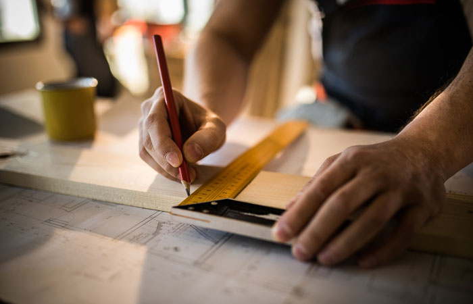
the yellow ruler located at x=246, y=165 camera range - 48 cm
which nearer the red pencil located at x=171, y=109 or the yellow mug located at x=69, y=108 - The red pencil
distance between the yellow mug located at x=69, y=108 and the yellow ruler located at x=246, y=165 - 27 cm
